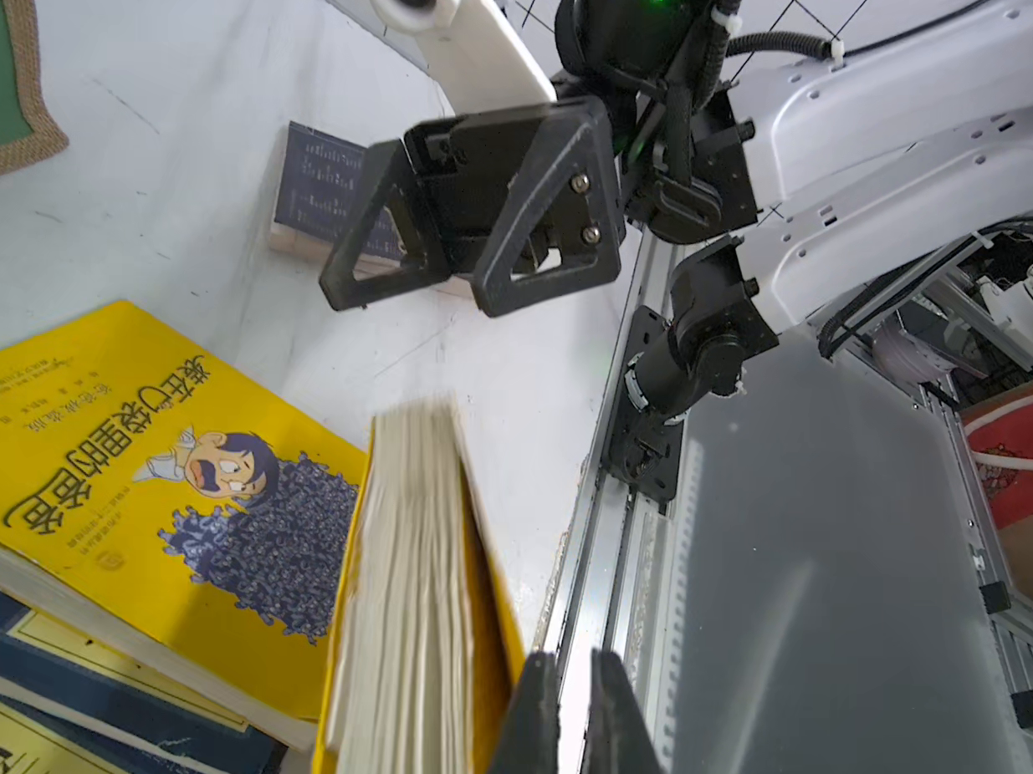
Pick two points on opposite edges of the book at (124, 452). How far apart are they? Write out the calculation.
Real size ≈ 13.9 cm
Endpoints: (39, 610), (187, 339)
Size in pixels = √((187 - 39)² + (610 - 339)²) = 309 px
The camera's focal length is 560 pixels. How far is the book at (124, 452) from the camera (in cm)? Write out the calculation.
Distance = focal length · real size / size in pixels = 560 · 13.9 / 309 = 25.2 cm
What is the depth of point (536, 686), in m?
0.08
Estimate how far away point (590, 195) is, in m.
0.23
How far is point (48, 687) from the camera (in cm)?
20.5
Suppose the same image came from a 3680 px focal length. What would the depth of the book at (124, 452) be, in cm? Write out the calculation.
Distance = focal length · real size / size in pixels = 3680 · 13.9 / 309 = 165.5 cm
